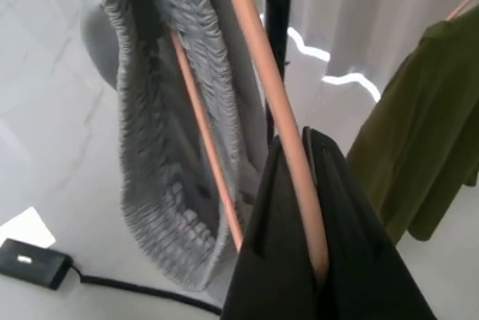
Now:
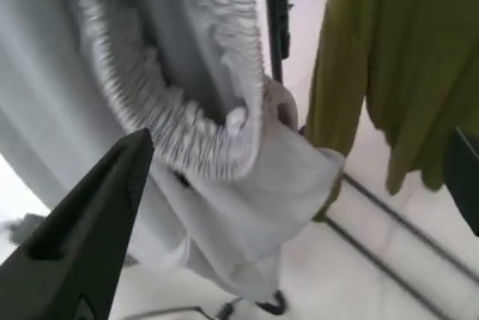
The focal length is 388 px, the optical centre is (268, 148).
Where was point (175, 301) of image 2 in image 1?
out of view
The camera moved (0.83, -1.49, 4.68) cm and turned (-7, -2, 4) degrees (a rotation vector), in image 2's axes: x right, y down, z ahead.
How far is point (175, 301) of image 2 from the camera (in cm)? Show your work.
Same point in image 1: out of view, so can't triangulate
Estimated depth ≈ 105.6 cm
